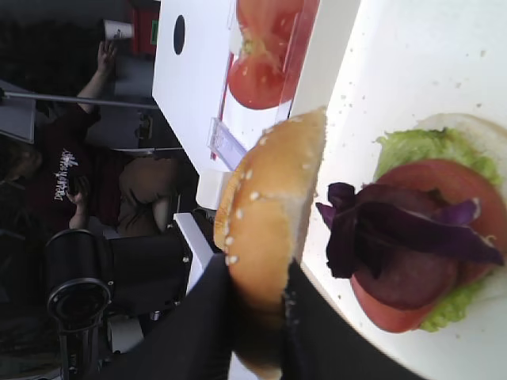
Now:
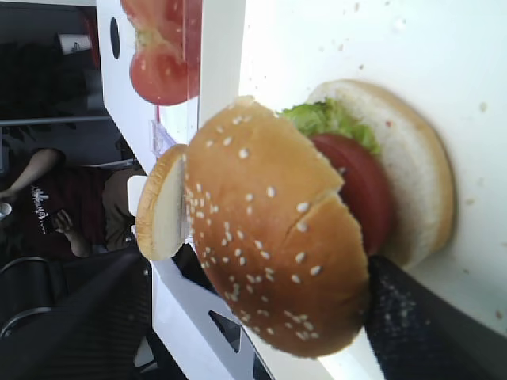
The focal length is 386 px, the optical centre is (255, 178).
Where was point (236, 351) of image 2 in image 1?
hidden
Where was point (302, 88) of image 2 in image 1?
[405, 114]
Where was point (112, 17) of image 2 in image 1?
[180, 14]
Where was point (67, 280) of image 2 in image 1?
[113, 257]
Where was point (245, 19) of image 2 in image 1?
[349, 42]
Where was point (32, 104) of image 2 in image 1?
[62, 81]
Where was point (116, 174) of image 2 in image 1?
[136, 160]
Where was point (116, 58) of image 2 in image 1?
[178, 53]
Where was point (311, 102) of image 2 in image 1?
[425, 129]
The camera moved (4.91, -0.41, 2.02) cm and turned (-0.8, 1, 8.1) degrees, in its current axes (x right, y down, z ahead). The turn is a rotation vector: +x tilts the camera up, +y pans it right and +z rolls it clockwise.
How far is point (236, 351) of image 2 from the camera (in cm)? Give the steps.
Match in image 1: hidden, so can't triangulate
Depth by eye: about 45.9 cm
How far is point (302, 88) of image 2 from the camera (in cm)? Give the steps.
Match in image 1: (405, 114)
Lens distortion: small
Without the rotation = (405, 114) rotated by (0.8, -1, -8.1) degrees = (387, 89)
Parallax in x = 387 - 302 = 85 px
Pixels from centre = 387 - 255 = 132 px
Depth = (focal length * move right - pixels from centre * move ahead) / parallax = (386 * 4.91 - 132 * 2.02) / 85 = (1895.26 - 266.64) / 85 = 1628.62 / 85 = 19.2 cm
